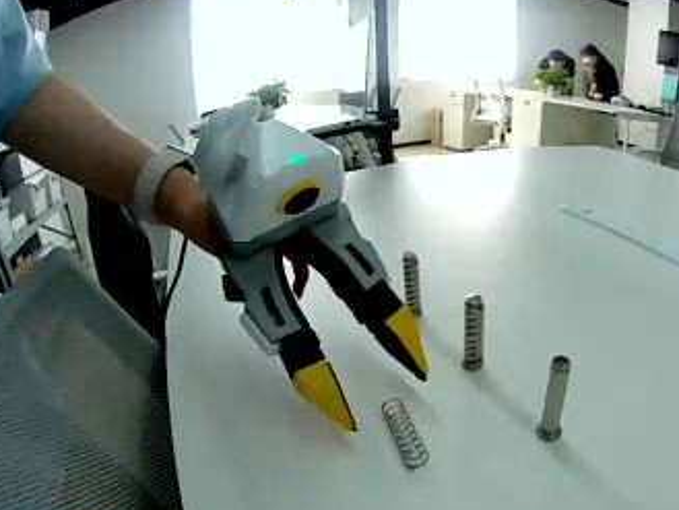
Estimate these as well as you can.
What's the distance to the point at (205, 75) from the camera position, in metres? 4.13
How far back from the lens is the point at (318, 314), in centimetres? 42
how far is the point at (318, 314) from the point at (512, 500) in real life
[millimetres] 257
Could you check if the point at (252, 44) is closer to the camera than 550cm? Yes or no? Yes.
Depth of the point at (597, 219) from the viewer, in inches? 22
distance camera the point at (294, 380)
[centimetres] 26
